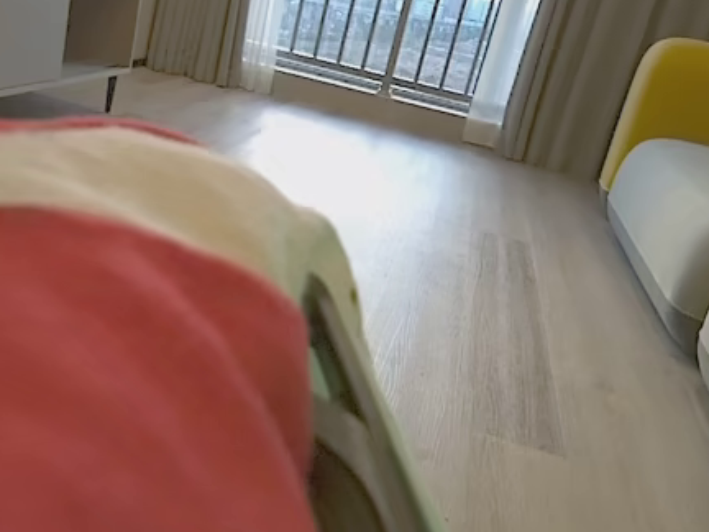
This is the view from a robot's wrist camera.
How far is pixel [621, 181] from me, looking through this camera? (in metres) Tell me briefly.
Maybe 2.7 metres.
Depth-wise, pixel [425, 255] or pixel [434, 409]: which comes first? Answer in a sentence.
I'd say pixel [434, 409].
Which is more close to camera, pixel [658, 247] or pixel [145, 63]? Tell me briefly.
Should be pixel [658, 247].
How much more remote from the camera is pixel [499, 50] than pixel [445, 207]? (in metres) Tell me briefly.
About 1.0 metres.
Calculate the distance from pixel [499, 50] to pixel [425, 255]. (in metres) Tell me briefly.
About 1.8 metres apart.
